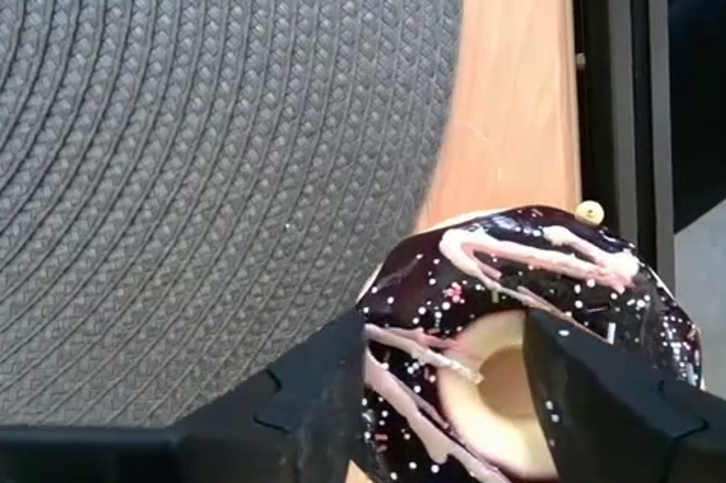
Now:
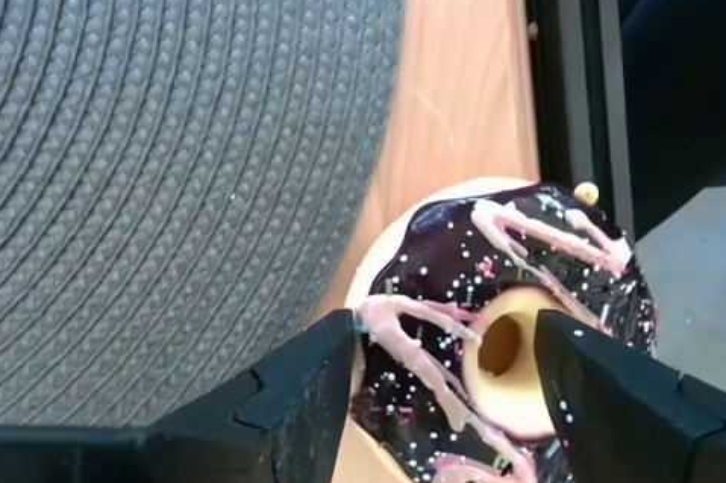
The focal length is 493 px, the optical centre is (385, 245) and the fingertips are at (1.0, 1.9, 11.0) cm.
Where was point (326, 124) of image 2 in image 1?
[381, 154]
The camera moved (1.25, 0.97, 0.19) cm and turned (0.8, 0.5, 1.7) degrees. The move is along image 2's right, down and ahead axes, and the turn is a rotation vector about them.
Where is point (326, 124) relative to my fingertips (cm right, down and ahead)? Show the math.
In image 1: (381, 154)
Lens distortion: small
With the camera's turn undone = (381, 154) rotated by (-0.8, -0.5, -1.7) degrees = (374, 161)
Parallax in x = 374 − 326 = 48 px
Pixels from centre = 374 − 385 = -11 px
Depth = (focal length × move right − pixels from centre × move ahead) ÷ parallax = (493 × 1.25 − (-11) × 0.19) ÷ 48 = (616.25 − (-2.09)) ÷ 48 = 618.34 ÷ 48 = 12.9 cm
Right of the camera = (x − centre x) × depth ÷ focal length = (326 − 385) × 12.9 ÷ 493 = -1.5 cm
Down from the camera = (y − centre y) × depth ÷ focal length = (124 − 245) × 12.9 ÷ 493 = -3.2 cm
From the fingertips = (right, down, depth) − fingertips = (-1.5, -3.2, 12.9) − (1.0, 1.9, 11.0) = (-2.5, -5.1, 1.9) cm
Would closing now pinch that exact spot? no
